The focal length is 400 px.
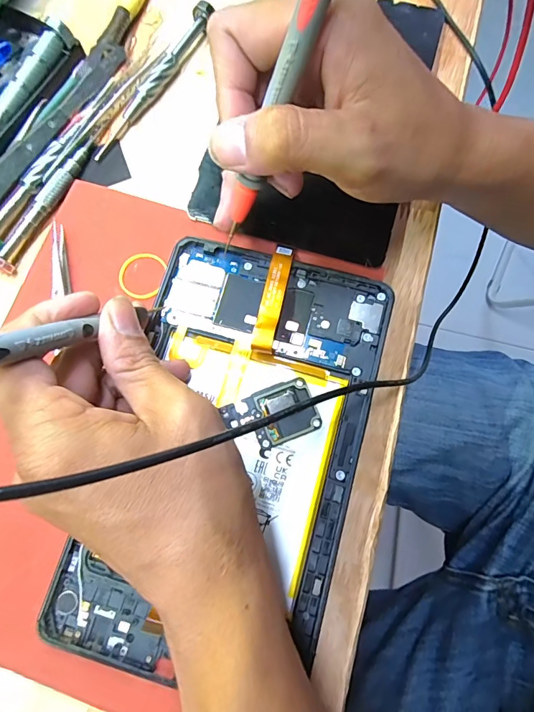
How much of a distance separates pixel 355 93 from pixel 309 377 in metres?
0.124

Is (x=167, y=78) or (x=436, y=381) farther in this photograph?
(x=436, y=381)

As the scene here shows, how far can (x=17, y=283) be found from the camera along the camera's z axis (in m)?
0.240

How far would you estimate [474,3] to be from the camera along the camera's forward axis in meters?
0.282

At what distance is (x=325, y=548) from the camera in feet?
0.632

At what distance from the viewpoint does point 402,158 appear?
0.156 m

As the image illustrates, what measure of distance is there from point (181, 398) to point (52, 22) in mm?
316

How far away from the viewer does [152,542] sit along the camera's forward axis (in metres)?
0.134

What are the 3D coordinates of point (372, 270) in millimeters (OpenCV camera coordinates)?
(60, -48, 227)

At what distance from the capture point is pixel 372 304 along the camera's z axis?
21.7cm

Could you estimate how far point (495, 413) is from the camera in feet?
1.071

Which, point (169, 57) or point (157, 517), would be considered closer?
point (157, 517)

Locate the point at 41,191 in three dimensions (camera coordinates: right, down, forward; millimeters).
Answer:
(-135, -98, 242)

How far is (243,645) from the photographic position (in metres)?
0.133

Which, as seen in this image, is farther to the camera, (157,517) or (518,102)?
(518,102)

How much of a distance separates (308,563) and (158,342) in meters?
0.134

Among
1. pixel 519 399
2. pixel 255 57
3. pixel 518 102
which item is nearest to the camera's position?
pixel 255 57

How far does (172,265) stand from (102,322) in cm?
7.2

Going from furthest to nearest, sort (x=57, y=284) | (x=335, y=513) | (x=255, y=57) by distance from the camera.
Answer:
(x=57, y=284), (x=335, y=513), (x=255, y=57)

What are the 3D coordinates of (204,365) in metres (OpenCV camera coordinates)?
(-0.033, 0.005, 0.213)

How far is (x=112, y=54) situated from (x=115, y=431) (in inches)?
10.65

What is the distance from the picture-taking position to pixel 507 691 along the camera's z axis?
32.4cm

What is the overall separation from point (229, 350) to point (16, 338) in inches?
4.05
